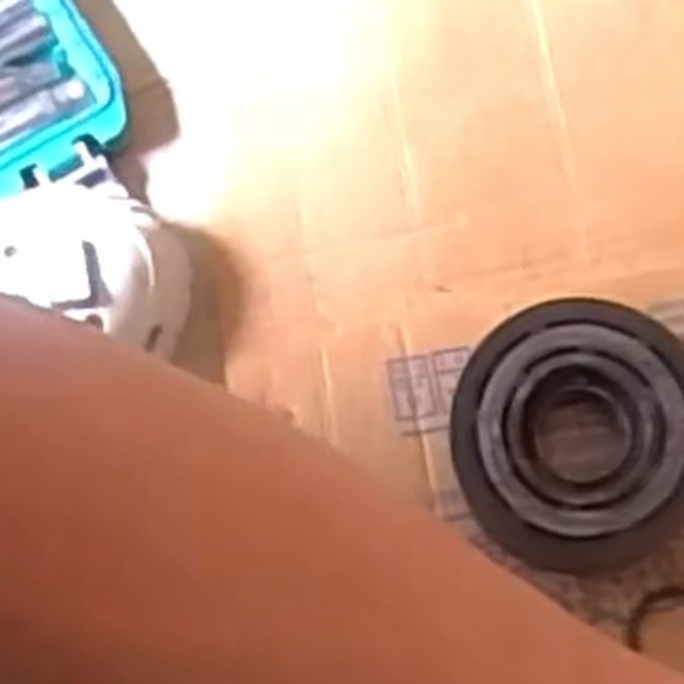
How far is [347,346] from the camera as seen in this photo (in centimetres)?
56.4

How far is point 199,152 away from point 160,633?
0.353 m

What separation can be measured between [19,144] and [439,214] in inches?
7.30

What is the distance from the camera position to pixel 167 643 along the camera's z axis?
0.952ft

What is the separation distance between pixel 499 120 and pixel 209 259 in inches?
5.51

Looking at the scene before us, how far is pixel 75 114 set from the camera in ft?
1.939

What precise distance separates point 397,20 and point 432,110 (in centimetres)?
4.5

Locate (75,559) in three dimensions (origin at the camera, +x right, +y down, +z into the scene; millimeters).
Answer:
(-53, 43, 283)

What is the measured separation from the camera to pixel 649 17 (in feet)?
1.880

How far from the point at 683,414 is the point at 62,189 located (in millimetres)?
281

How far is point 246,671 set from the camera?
29.3cm

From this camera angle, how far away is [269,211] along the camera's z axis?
0.583 metres

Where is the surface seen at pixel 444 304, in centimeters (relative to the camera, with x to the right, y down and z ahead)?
(4.4, -1.6, 56.6)

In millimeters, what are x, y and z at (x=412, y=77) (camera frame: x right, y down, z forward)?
(31, -117, 581)

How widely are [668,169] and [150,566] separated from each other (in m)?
0.355

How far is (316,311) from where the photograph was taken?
571 mm

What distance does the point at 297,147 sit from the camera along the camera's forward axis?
58.7 centimetres

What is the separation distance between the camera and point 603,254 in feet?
1.844
